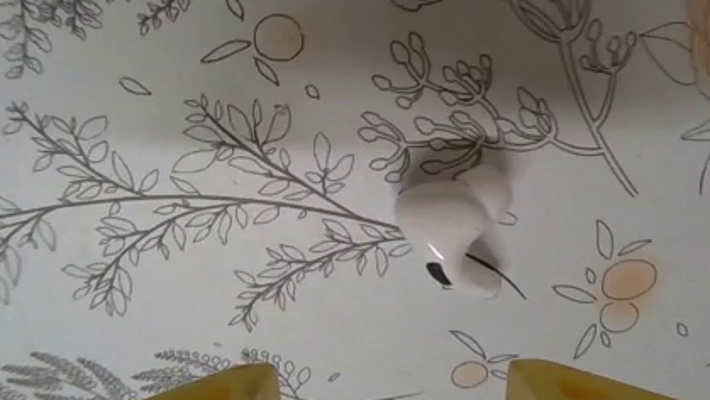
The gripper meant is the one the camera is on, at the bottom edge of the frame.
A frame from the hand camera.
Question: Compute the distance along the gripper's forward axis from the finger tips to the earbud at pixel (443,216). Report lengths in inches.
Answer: 2 in ahead.

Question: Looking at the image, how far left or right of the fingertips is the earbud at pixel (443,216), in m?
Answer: About 0.01 m to the right, I think.

